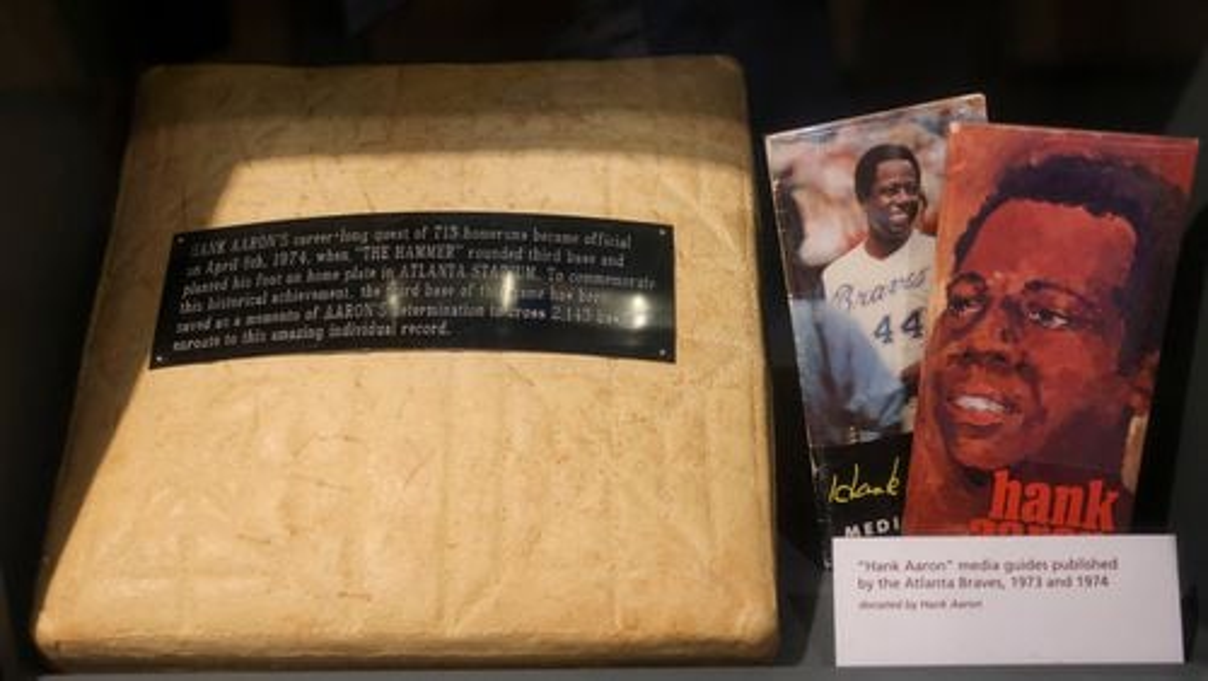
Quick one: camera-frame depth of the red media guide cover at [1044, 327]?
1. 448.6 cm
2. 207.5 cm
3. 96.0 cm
3. 96.0 cm

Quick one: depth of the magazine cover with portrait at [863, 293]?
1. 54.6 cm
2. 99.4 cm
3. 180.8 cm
2. 99.4 cm

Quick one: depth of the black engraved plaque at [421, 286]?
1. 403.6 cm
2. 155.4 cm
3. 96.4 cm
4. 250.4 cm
3. 96.4 cm

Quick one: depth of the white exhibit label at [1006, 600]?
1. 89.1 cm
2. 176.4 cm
1. 89.1 cm

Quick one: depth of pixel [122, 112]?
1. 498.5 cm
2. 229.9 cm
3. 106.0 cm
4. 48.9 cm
3. 106.0 cm

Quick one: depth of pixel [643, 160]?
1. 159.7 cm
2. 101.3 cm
2. 101.3 cm

